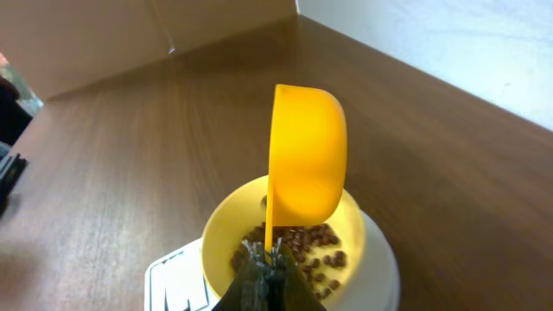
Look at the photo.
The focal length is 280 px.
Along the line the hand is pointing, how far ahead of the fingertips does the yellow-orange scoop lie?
0.8 in.
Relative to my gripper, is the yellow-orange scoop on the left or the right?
Right.
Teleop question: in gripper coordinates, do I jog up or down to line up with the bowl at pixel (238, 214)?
Down.
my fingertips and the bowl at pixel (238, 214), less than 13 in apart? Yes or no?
Yes.
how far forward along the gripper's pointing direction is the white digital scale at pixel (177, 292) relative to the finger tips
4.2 in.
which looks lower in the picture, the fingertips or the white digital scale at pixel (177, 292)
The white digital scale at pixel (177, 292).
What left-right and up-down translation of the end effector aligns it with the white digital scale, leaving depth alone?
3.5 in to the left, then 5.9 in down.
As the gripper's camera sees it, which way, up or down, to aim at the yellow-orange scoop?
Up.
